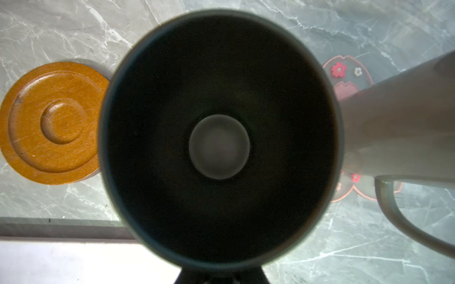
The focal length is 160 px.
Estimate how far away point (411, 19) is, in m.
0.195
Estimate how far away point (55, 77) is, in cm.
15.3
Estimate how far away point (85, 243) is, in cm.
14.7
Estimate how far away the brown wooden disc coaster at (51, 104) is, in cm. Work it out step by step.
Actual size ~ 10.6 cm
Opposite edges: (43, 183), (58, 62)
Size in pixels = sqrt((58 - 43)**2 + (183 - 62)**2) = 122 px
Distance = focal length * actual size / size in pixels = 160 * 10.6 / 122 = 13.9 cm
